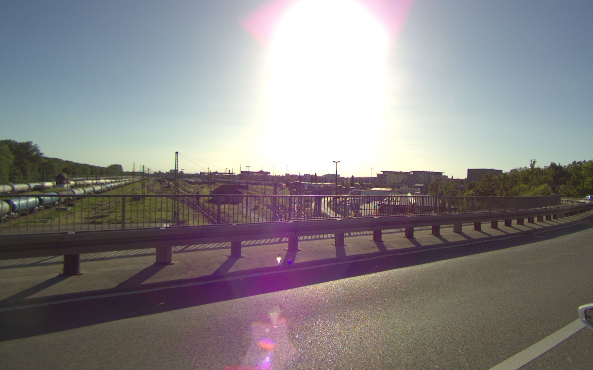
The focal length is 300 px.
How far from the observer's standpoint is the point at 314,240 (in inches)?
296

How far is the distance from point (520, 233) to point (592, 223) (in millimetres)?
7392

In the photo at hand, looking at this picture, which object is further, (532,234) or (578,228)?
(578,228)

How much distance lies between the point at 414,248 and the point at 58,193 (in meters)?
8.37

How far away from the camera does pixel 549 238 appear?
9.81 meters

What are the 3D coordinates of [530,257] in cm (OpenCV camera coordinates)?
(519, 152, 681)

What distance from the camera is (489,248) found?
8.14m

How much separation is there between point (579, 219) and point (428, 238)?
13.7 m

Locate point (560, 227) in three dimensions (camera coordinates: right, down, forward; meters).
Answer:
(11.27, 1.65, 13.08)

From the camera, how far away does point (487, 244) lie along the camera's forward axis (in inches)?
337

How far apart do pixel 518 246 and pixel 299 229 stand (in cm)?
620

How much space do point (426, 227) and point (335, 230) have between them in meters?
4.95

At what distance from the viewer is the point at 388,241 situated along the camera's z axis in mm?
7885

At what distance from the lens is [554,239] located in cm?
955

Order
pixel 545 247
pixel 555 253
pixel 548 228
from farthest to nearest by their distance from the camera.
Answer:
pixel 548 228 > pixel 545 247 > pixel 555 253

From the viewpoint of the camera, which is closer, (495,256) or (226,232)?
(226,232)

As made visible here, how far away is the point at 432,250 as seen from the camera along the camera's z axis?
24.7 ft

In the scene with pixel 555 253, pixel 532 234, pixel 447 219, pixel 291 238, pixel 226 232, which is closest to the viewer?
pixel 226 232

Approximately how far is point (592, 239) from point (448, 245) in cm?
570

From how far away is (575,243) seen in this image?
29.4 feet

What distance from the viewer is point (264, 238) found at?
7.50 metres

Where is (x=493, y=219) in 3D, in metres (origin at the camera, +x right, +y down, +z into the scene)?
(7.60, 1.20, 11.88)

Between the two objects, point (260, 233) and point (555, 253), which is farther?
point (555, 253)
